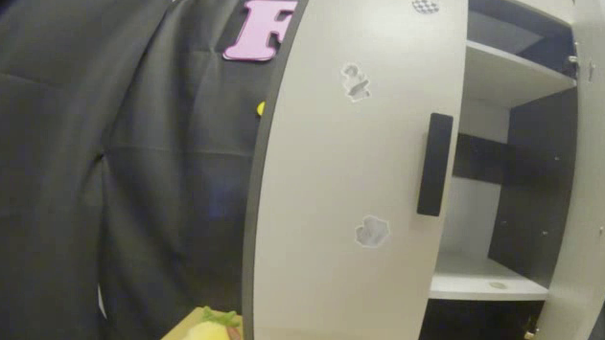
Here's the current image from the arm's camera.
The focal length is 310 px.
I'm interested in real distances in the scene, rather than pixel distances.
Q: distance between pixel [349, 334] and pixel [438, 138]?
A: Just about 35.2 cm.
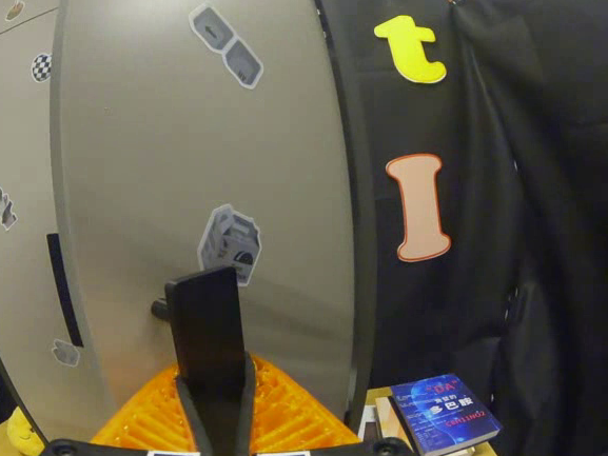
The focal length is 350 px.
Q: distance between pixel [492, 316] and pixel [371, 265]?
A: Just about 83.6 cm.
